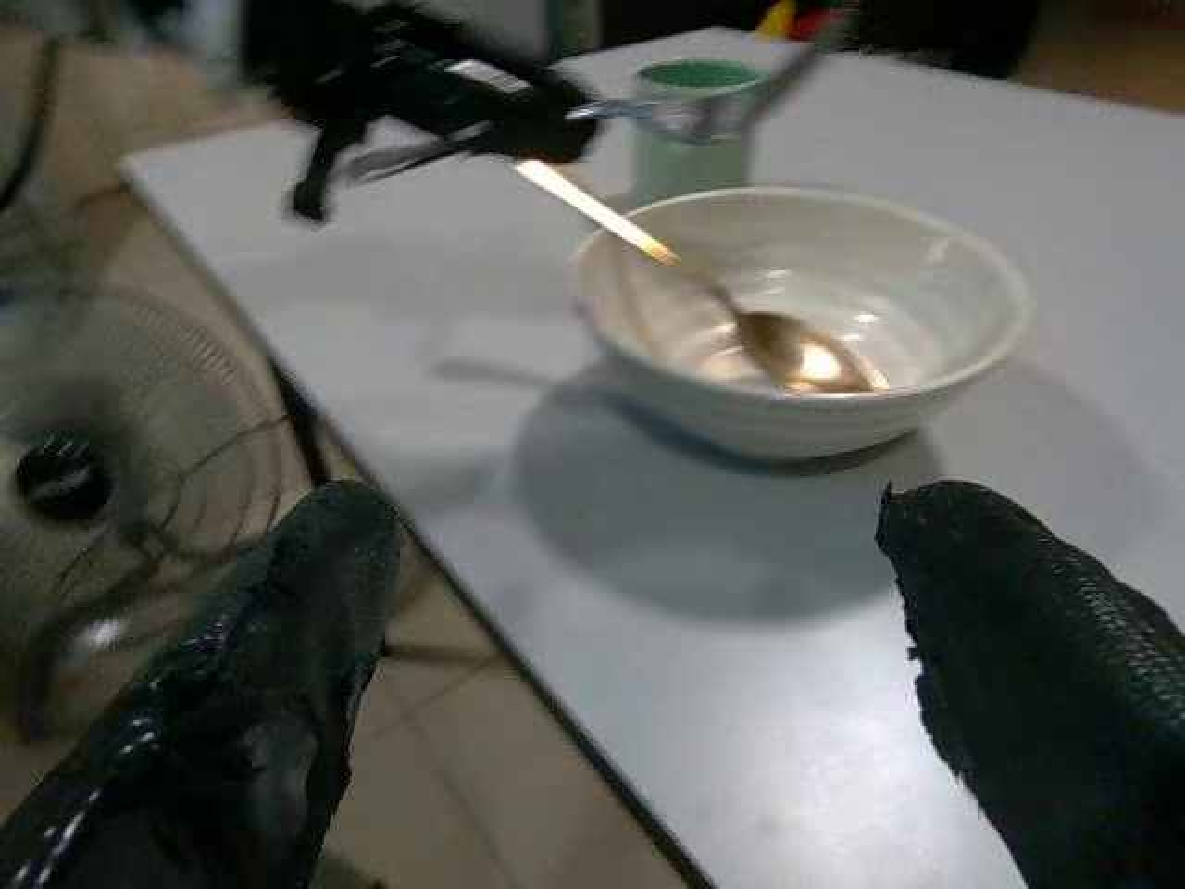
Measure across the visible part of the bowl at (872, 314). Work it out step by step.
True size ≈ 14.9 cm
Endpoints: (598, 339), (1029, 300)
Size in the image = sqrt((1029 - 598)^2 + (339 - 300)^2) = 433 px
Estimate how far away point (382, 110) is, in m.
0.21
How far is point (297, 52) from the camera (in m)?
0.20
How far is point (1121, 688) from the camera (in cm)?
6.1
